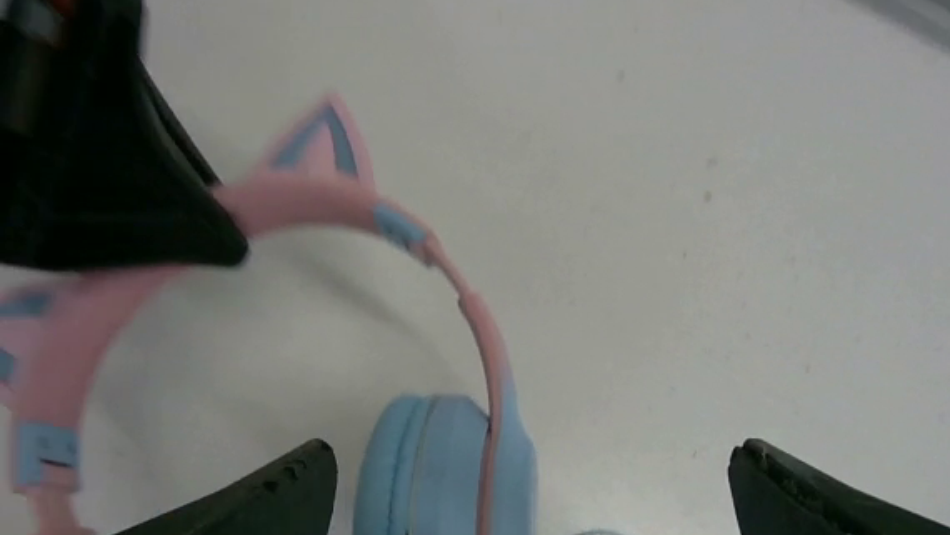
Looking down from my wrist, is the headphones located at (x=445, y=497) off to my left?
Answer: yes
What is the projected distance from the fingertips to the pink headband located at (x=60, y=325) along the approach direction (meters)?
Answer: 0.084
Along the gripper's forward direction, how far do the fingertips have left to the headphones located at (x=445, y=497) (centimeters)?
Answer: 1.4
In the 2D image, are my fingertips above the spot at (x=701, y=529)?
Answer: yes
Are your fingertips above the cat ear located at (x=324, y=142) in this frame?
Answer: no
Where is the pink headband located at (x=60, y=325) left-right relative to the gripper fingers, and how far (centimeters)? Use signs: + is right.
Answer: -17.0
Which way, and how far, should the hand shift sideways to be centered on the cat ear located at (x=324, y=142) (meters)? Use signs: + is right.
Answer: -0.080
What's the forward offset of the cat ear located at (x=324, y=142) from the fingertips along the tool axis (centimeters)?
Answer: 15.3
